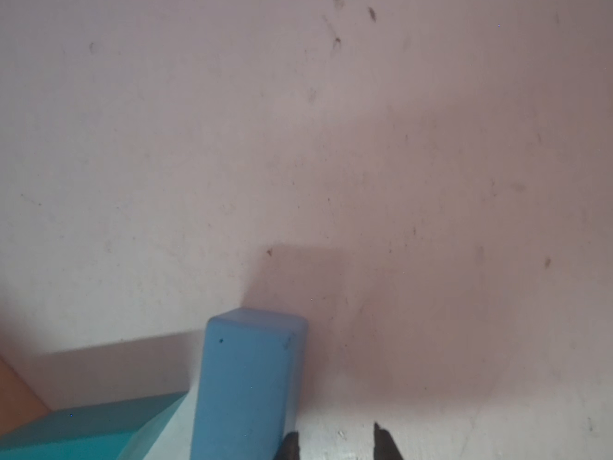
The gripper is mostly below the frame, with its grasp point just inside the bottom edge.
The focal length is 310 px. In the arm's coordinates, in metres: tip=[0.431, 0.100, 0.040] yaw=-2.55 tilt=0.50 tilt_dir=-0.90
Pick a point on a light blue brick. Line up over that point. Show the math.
Light blue brick: pixel (248, 412)
Going straight down, the gripper lands at: (346, 410)
Error right in the image ≈ -0.030 m
Error up in the image ≈ 0.009 m
Image right, in the arm's axes = (cos(yaw), sin(yaw)) = (cos(-2.55), sin(-2.55)) = (-0.830, -0.558)
Image up, in the arm's axes = (-sin(yaw), cos(yaw)) = (0.558, -0.830)
Move = error right × image right + error up × image up = -0.030 × (-0.830, -0.558) + 0.009 × (0.558, -0.830) = (0.030, 0.009) m
Goal = tip + move = (0.431, 0.100) + (0.030, 0.009) = (0.461, 0.109) m
Distance to move = √(0.030² + 0.009²) = 0.031 m
Lined up to begin with (within 0.02 m)? 0.031 ≥ 0.02, so no
